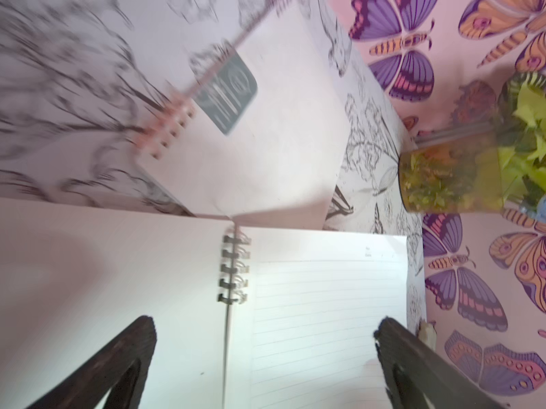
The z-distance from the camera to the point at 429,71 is 0.49 meters.
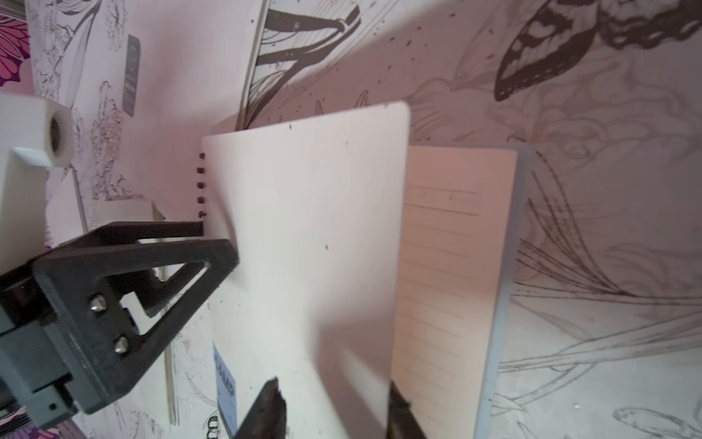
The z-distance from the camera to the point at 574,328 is 0.12 meters.
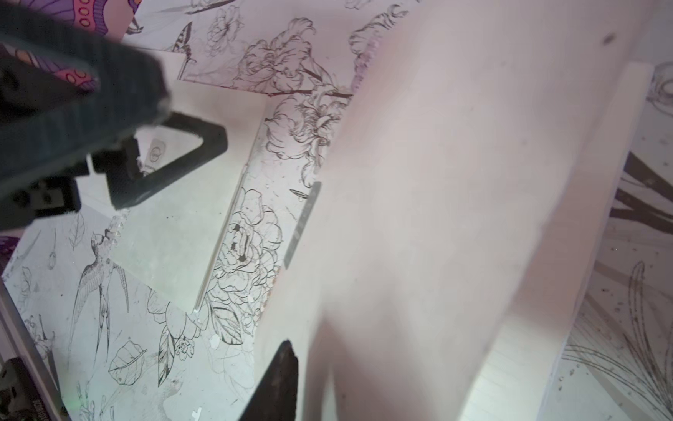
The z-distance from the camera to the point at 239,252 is 0.24 meters.
